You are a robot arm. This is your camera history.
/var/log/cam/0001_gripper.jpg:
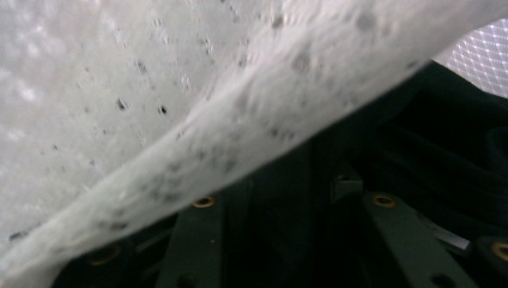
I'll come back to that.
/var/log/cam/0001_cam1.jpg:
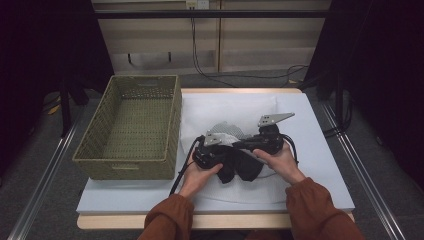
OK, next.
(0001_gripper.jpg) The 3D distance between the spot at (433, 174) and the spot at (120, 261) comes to 0.172 m.
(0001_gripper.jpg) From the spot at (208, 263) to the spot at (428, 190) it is 0.150 m.
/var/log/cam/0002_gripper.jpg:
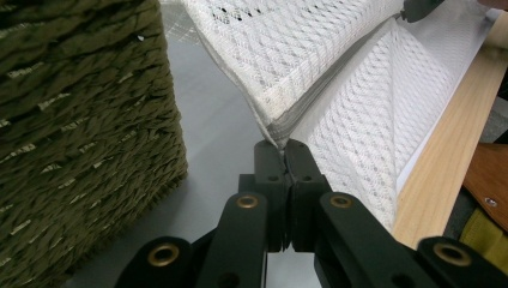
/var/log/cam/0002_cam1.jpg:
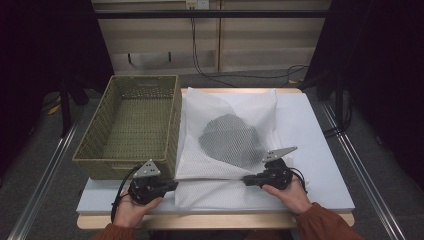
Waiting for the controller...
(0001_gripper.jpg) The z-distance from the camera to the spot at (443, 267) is 0.056 m.
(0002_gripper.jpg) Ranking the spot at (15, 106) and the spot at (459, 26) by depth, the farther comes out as the spot at (459, 26).
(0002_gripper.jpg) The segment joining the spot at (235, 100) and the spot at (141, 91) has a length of 0.108 m.
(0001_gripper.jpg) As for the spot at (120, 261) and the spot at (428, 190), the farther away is the spot at (428, 190).
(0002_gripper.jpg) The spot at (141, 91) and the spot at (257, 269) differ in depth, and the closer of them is the spot at (257, 269).
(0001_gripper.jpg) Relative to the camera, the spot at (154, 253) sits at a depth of 0.074 m.
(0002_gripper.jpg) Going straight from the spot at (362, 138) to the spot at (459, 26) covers 0.228 m.
